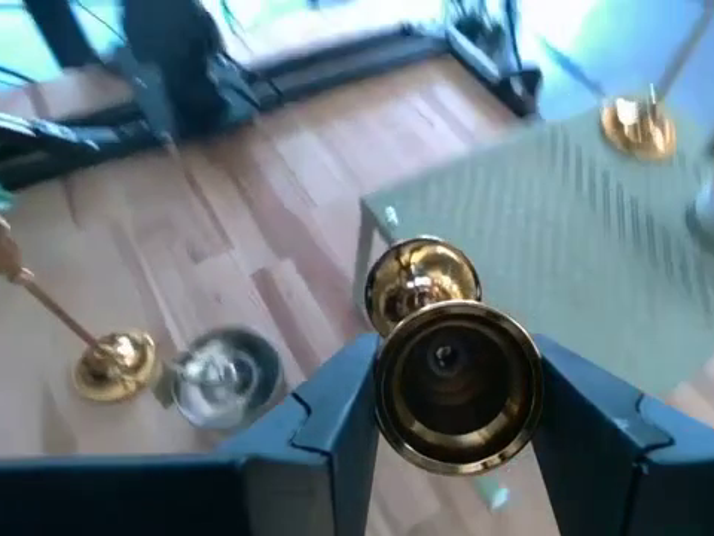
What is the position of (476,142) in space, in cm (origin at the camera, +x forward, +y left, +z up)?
(61.6, -15.7, 16.5)

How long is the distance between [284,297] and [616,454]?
17.49 inches

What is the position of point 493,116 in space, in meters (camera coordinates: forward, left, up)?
(0.642, -0.187, 0.207)

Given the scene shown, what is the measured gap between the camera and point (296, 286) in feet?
1.636

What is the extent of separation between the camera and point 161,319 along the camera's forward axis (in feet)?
1.579

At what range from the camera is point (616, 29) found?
7.545 ft

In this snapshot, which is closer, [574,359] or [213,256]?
[574,359]

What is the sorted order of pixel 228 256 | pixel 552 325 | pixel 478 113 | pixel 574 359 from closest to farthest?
pixel 574 359 → pixel 552 325 → pixel 228 256 → pixel 478 113

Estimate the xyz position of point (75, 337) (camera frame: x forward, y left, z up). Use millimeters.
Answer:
(473, 257, -64)

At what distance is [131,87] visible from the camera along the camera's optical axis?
2.131 ft

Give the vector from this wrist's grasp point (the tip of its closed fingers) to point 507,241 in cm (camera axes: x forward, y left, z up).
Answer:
(23.4, -8.7, 3.7)

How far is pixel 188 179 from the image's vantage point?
0.579 metres

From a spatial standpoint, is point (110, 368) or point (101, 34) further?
point (101, 34)

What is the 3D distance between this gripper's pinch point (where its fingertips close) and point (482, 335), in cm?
1.5

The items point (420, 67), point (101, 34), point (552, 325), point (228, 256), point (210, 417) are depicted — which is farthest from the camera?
point (101, 34)

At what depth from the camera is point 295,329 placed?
0.473 m

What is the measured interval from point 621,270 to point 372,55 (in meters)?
0.508

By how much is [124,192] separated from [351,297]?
0.942 ft

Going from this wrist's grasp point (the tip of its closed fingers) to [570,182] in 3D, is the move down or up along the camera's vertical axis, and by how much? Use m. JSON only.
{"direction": "up", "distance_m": 0.088}

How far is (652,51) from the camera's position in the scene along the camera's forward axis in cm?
219.2

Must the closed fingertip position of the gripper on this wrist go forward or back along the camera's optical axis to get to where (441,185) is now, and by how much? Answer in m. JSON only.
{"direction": "forward", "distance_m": 0.263}

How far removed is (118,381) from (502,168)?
37.5cm

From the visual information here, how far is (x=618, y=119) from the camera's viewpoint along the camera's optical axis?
1.317ft

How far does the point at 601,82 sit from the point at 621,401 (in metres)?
2.401

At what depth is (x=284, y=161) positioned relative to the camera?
23.42 inches

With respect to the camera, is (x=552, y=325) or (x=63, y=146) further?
(x=63, y=146)

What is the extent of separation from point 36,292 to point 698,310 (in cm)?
45.6
